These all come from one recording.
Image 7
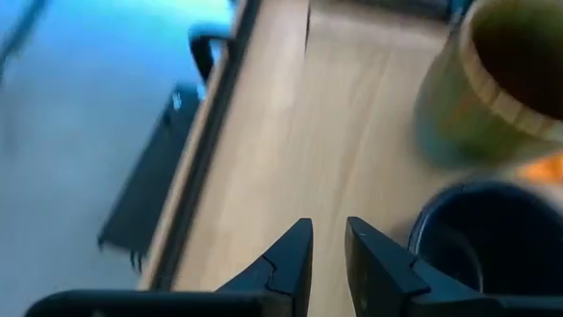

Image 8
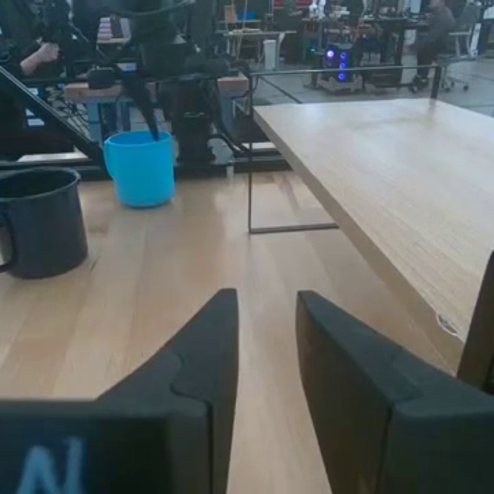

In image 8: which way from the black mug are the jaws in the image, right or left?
right
